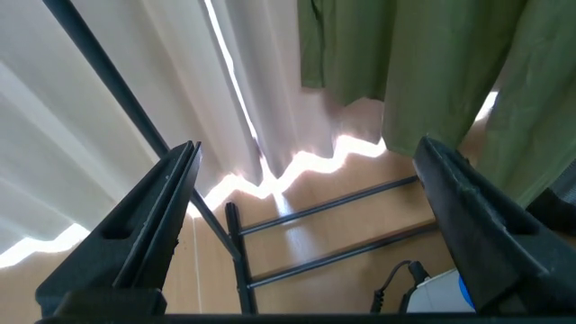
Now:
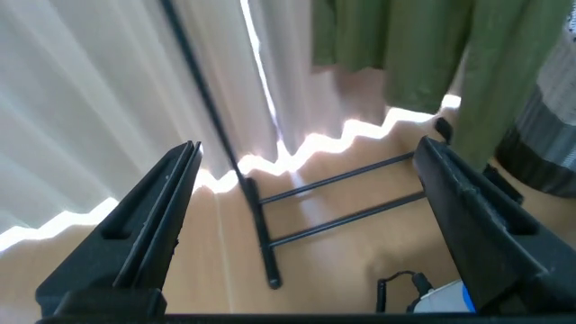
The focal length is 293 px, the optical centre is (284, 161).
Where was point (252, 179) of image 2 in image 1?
[233, 203]
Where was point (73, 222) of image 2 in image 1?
[36, 249]
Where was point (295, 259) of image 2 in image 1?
[277, 302]
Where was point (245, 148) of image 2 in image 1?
[225, 168]
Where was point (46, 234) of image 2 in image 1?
[7, 262]
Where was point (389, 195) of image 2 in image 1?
[384, 227]
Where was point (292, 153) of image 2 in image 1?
[277, 175]
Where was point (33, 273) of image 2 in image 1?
out of view
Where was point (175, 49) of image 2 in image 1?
[131, 70]
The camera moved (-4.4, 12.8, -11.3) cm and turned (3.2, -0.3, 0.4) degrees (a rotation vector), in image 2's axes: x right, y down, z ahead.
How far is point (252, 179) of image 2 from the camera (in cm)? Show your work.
In image 1: (233, 203)
Lens distortion: small
With the camera's turn undone = (233, 203) rotated by (-3.2, 0.3, -0.4) degrees = (234, 220)
Disparity in y = 220 - 179 = 41 px
Pixels from centre = 220 - 161 = 59 px
Depth = (focal length * move down - pixels from centre * move ahead) / disparity = (293 * 12.8 - 59 * (-11.3)) / 41 = (3750.4 - (-666.7)) / 41 = 4417.1 / 41 = 107.7 cm
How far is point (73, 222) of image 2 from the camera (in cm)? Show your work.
In image 1: (36, 249)
Lens distortion: small
With the camera's turn undone = (36, 249) rotated by (-3.2, 0.3, -0.4) degrees = (35, 268)
Disparity in y = 268 - 222 = 46 px
Pixels from centre = 268 - 161 = 107 px
Depth = (focal length * move down - pixels from centre * move ahead) / disparity = (293 * 12.8 - 107 * (-11.3)) / 46 = (3750.4 - (-1209.1)) / 46 = 4959.5 / 46 = 107.8 cm
